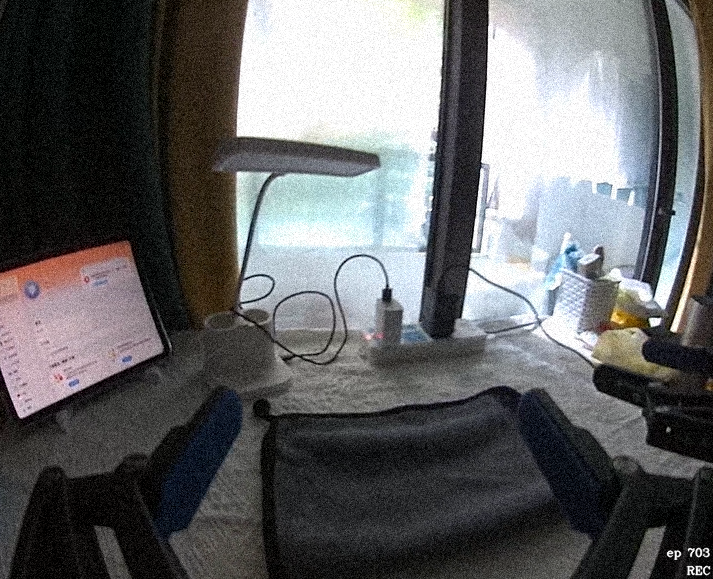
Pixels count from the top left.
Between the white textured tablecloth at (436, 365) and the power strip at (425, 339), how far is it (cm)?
4.3 centimeters
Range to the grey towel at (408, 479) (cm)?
26.8 centimeters
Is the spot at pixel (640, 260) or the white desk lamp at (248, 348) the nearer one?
The white desk lamp at (248, 348)
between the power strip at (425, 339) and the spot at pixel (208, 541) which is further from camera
The power strip at (425, 339)
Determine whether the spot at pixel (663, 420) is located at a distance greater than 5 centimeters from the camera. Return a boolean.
True
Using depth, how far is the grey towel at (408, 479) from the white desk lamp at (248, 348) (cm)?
24.5 centimeters
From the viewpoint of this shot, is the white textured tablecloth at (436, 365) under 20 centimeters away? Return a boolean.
False
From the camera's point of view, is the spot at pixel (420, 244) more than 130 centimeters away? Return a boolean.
False
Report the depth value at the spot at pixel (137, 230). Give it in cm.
40.0 centimeters
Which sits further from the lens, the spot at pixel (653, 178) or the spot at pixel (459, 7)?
The spot at pixel (653, 178)
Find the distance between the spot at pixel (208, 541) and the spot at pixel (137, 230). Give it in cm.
38.7 centimeters
